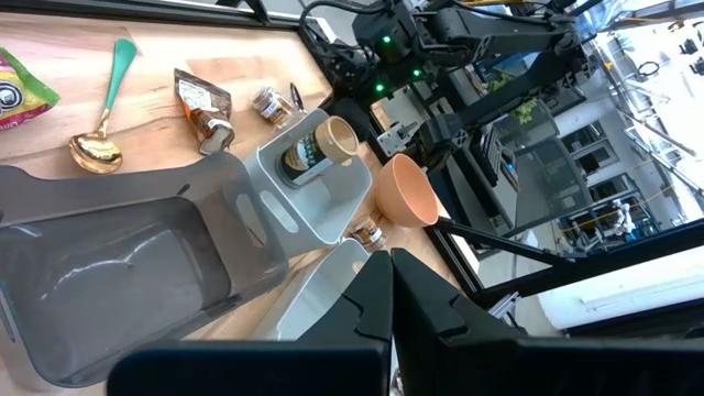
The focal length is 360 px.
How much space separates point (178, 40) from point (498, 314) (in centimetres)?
78.7

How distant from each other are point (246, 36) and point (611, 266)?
2.588ft

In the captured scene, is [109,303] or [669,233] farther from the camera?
[669,233]

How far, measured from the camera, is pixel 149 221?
34.0cm

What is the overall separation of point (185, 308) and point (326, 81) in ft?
1.82

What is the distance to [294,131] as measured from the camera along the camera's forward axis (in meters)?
0.49

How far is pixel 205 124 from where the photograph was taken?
0.41 m

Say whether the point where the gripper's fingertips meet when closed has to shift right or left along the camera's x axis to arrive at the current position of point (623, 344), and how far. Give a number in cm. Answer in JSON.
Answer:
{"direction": "right", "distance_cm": 1.7}

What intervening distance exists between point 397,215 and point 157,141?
0.41 m

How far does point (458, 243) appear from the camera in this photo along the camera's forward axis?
2.930 ft

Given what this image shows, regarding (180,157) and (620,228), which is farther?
(620,228)

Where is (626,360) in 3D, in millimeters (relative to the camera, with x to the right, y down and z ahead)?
(27, 16, 36)

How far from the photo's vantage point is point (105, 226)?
0.31 meters

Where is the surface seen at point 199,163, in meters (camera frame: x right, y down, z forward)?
(-0.147, -0.036, 0.337)

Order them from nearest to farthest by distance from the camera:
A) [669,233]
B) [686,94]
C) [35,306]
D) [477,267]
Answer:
[35,306] < [669,233] < [477,267] < [686,94]

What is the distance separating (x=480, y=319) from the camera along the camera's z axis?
0.210 ft

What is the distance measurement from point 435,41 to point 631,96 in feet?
14.45

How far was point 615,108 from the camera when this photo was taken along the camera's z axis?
380.4 centimetres

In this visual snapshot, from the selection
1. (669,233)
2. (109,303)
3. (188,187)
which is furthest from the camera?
(669,233)

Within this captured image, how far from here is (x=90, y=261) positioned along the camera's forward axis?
29.0 cm

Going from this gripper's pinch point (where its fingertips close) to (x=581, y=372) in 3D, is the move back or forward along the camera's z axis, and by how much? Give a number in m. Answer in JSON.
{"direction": "back", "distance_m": 0.073}

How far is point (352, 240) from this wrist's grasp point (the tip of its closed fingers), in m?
0.33

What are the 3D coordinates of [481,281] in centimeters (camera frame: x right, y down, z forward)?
(31.1, 19.5, 87.5)

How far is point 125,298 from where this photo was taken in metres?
0.30

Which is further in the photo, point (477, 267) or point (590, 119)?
point (590, 119)

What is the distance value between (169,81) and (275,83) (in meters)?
0.20

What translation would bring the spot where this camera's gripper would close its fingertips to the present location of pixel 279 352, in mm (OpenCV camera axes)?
(-18, -4, -74)
